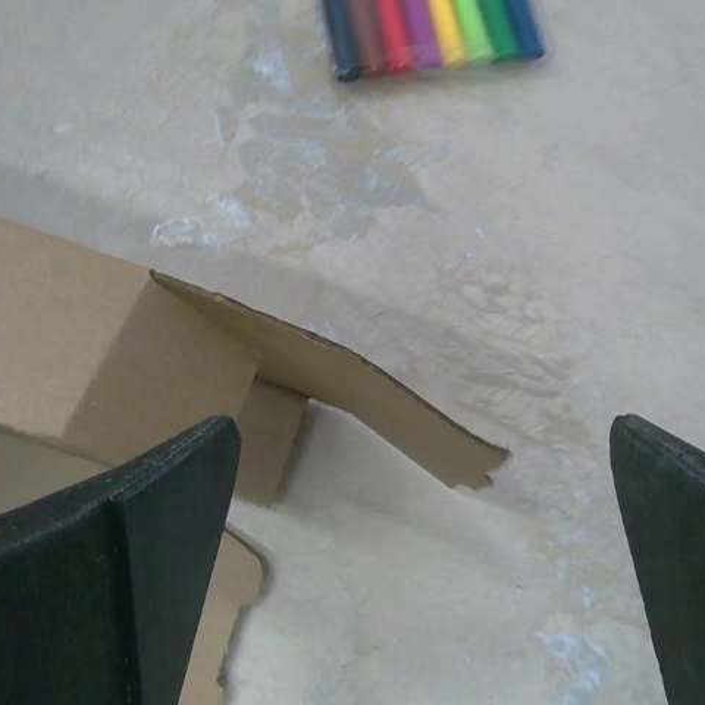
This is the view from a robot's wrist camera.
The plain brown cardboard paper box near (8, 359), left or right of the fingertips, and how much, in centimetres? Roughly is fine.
Left 10 centimetres
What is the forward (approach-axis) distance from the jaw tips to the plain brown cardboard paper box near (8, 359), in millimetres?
14 millimetres
